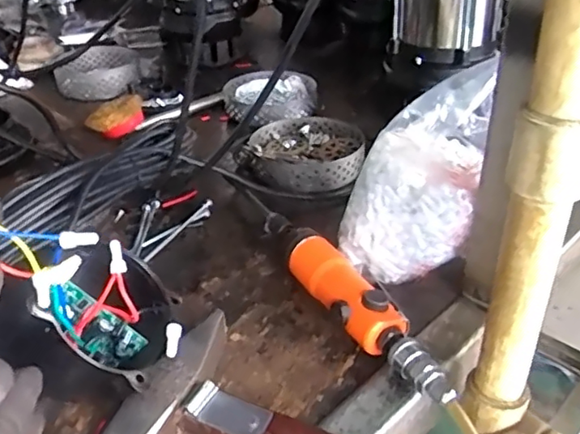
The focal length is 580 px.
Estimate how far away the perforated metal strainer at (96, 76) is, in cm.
93.2
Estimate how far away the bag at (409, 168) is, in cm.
49.2
